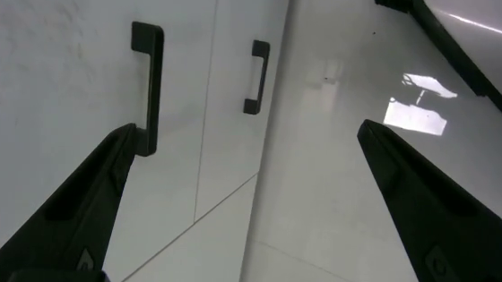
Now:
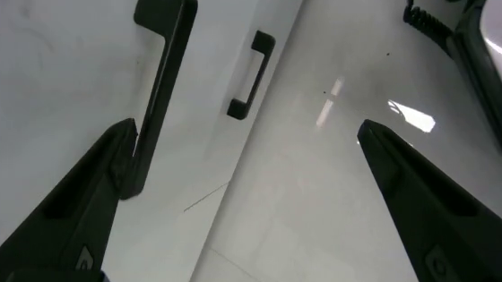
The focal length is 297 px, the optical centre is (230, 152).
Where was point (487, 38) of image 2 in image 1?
[434, 7]
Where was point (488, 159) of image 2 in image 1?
[487, 104]
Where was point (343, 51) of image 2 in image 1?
[335, 40]
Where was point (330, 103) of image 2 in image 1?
[334, 87]
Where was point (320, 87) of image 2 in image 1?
[322, 74]
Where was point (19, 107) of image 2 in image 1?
[120, 124]
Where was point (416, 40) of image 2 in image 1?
[396, 16]
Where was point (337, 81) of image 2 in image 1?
[337, 65]
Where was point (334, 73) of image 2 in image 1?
[332, 61]
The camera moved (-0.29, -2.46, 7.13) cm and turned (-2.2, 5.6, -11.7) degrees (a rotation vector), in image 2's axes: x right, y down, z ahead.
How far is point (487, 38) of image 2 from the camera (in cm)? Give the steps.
In image 1: (434, 7)
Lens distortion: small
Without the rotation = (434, 7) rotated by (2.2, -5.6, 11.7) degrees = (421, 42)
Shift in x = 421 − 487 = -66 px
Pixels from centre = 421 − 230 = 191 px
Depth = (focal length × move right − pixels from centre × move ahead) ÷ shift = (297 × (-0.29) − 191 × 7.13) ÷ (-66) = (-86.13 − 1361.83) ÷ (-66) = -1447.96 ÷ (-66) = 21.9 cm
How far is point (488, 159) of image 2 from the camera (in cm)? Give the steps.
In image 1: (487, 104)
Lens distortion: small
Without the rotation = (487, 104) rotated by (2.2, -5.6, 11.7) degrees = (446, 143)
Shift in x = 446 − 488 = -42 px
Pixels from centre = 446 − 230 = 216 px
Depth = (focal length × move right − pixels from centre × move ahead) ÷ shift = (297 × (-0.29) − 216 × 7.13) ÷ (-42) = (-86.13 − 1540.08) ÷ (-42) = -1626.21 ÷ (-42) = 38.7 cm
